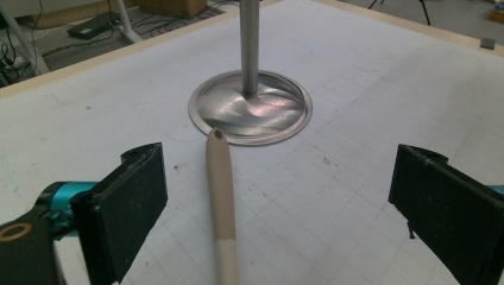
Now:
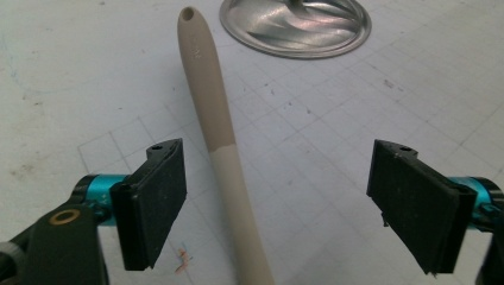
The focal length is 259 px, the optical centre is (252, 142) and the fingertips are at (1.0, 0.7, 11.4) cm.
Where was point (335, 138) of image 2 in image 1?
[286, 217]
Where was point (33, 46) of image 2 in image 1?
[31, 158]
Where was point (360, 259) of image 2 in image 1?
out of view
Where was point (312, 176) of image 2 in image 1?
[268, 254]
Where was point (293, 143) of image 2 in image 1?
[253, 226]
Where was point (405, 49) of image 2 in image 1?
[340, 126]
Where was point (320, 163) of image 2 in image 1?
[275, 241]
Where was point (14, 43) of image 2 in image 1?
[15, 157]
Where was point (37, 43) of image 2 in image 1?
[34, 155]
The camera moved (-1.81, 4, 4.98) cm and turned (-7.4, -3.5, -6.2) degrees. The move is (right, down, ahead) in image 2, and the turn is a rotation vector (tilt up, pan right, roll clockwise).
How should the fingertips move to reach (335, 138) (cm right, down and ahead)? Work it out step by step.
In image 1: (286, 217)
Lens distortion: small
With the camera's turn undone = (286, 217) rotated by (7.4, 3.5, 6.2) degrees = (295, 186)
Disparity in y = 186 - 138 = 48 px
Pixels from centre = 186 - 142 = 44 px
Depth = (focal length · move down - pixels from centre · move ahead) / disparity = (259 · 4 - 44 · 4.98) / 48 = (1036 - 219.12) / 48 = 816.88 / 48 = 17.0 cm
Right of the camera = (x - centre x) · depth / focal length = (335 - 252) · 17.0 / 259 = 5.4 cm
Down from the camera = (y - centre y) · depth / focal length = (138 - 142) · 17.0 / 259 = -0.3 cm
Offset = (right, down, depth) - fingertips = (5.4, -0.3, 17.0) - (1.0, 0.7, 11.4) = (4.4, -1.0, 5.6) cm
Would the fingertips close on that exact spot? no
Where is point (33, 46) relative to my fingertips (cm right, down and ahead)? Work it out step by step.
In image 1: (31, 158)
Lens distortion: small
With the camera's turn undone = (31, 158) rotated by (7.4, 3.5, 6.2) degrees = (57, 102)
Disparity in y = 102 - 46 = 56 px
Pixels from centre = 102 - 142 = -40 px
Depth = (focal length · move down - pixels from centre · move ahead) / disparity = (259 · 4 - (-40) · 4.98) / 56 = (1036 - (-199.2)) / 56 = 1235.2 / 56 = 22.1 cm
Right of the camera ≈ -18.8 cm
Down from the camera ≈ -8.3 cm
Offset = (right, down, depth) - fingertips = (-18.8, -8.3, 22.1) - (1.0, 0.7, 11.4) = (-19.8, -9.0, 10.7) cm
Would the fingertips close on that exact spot? no
